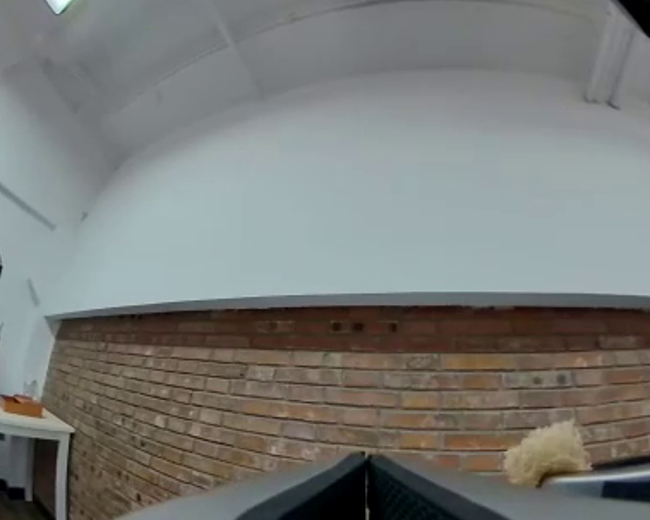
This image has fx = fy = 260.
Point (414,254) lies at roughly 76.9 centimeters from the camera.
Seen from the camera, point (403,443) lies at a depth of 58.0 centimeters.
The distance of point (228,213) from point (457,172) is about 95.6 centimeters.
